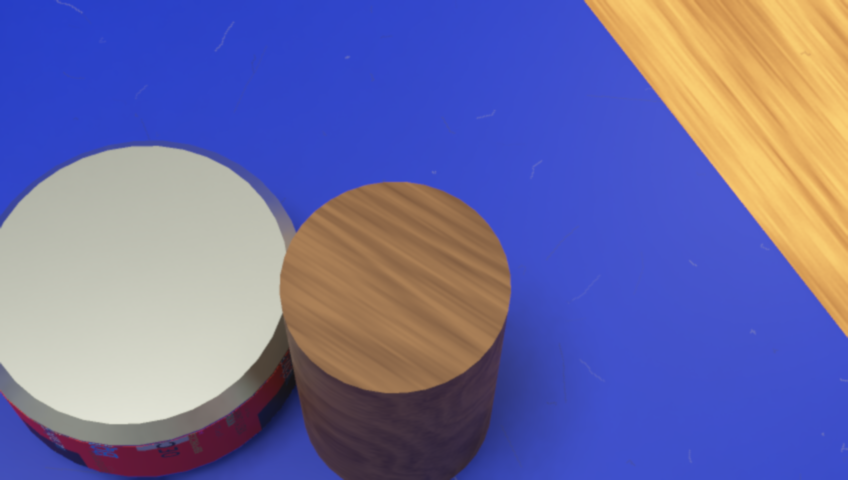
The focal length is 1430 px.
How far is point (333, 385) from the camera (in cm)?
31.0
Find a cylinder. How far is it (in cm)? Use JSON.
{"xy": [395, 330], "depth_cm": 31.0}
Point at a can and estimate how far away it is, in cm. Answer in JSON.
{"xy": [144, 308], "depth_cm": 35.8}
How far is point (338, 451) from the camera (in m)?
0.354
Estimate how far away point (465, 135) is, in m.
0.421
